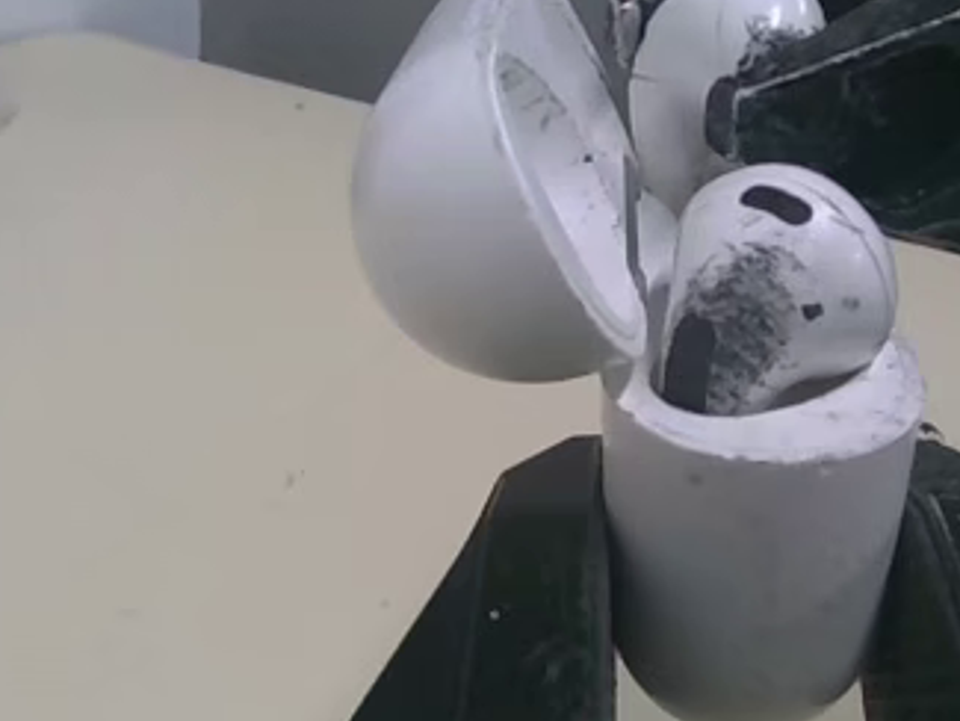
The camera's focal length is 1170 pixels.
> So how far is the lid near (494,175) from the earbud near (784,299)?
Approximately 1.8 centimetres
> What's the actual width across the earbud near (784,299)?
Approximately 1.3 centimetres
> Estimate the camera's range to the earbud near (784,299).
Approximately 6.8 centimetres
